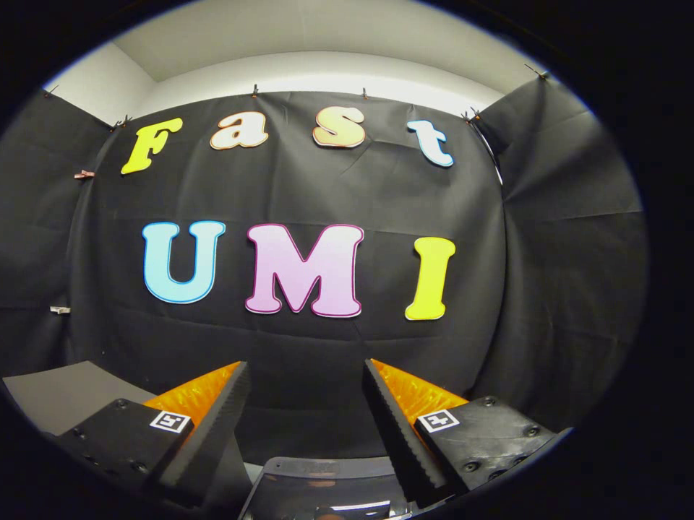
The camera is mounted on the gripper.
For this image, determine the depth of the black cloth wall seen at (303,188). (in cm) Its depth is about 76.5 cm.
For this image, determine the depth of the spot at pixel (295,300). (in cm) Its depth is about 71.3 cm.
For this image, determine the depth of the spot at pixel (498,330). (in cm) Its depth is about 80.1 cm.
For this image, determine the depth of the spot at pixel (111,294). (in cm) Its depth is about 58.4 cm.
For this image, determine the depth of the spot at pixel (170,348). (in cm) Its depth is about 61.2 cm.
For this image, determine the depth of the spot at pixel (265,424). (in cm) Its depth is about 62.6 cm.
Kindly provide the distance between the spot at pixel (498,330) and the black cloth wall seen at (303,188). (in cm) I'd say 99.1 cm.
